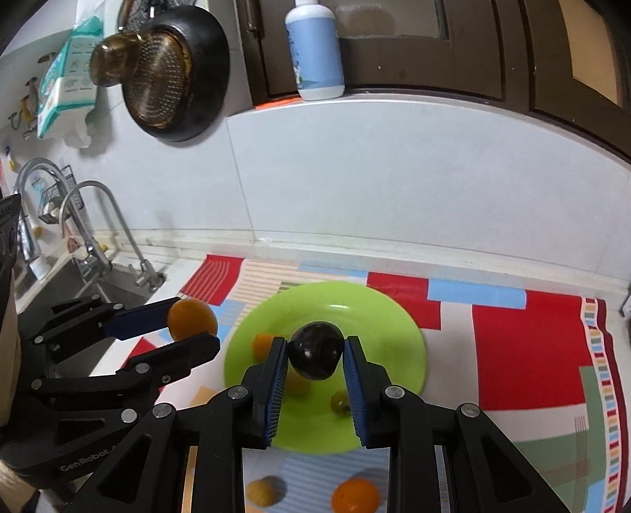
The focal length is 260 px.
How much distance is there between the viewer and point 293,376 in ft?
0.75

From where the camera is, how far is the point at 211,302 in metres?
0.37

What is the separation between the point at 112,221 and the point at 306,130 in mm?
613

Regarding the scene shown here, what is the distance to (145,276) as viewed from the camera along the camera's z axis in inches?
16.53

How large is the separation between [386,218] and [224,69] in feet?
0.95

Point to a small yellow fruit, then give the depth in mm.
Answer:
(264,490), 141 mm

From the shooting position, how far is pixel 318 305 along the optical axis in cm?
32.3

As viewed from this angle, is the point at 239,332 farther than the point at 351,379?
Yes

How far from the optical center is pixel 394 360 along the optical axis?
245 mm

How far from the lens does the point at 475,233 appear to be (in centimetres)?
28.8

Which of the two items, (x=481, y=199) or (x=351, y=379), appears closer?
(x=351, y=379)

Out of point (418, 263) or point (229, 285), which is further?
point (229, 285)

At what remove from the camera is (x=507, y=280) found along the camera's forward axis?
0.28m

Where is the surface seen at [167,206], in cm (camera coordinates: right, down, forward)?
(-29.2, -10.4, 44.0)

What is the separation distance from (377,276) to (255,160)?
23.3 centimetres

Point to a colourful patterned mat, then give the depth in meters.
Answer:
(520, 342), 0.233 meters

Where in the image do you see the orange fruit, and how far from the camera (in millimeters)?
(192, 320), 131 millimeters

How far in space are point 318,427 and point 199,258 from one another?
390mm

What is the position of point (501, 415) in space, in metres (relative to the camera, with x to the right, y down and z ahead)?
(0.194, 0.159, 0.173)

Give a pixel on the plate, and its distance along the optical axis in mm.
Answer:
(386, 342), 266 mm

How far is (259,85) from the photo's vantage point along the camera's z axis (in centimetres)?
32.0
